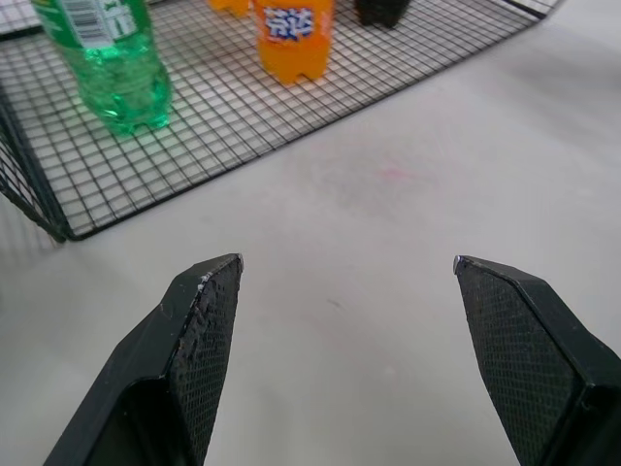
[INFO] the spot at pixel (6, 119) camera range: 28.8 cm
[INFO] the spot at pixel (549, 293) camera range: 7.2 cm
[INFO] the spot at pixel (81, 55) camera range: 22.3 cm
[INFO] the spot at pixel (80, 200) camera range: 24.3 cm
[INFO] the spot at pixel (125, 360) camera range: 6.1 cm
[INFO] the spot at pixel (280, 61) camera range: 30.1 cm
